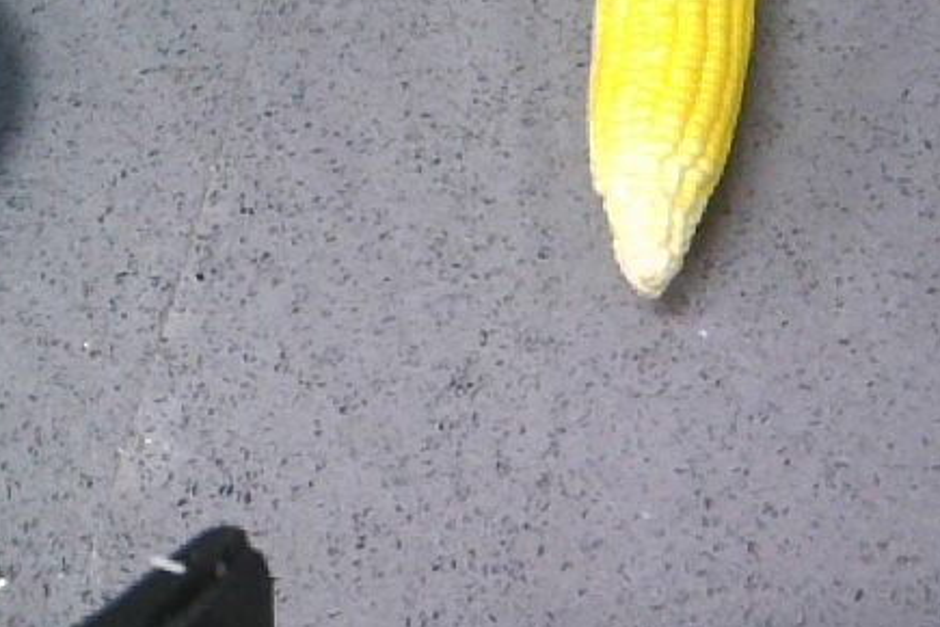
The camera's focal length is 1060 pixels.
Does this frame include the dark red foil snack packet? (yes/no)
No
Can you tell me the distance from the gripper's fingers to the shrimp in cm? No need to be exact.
I can't answer that: there isn't a shrimp in the photo.
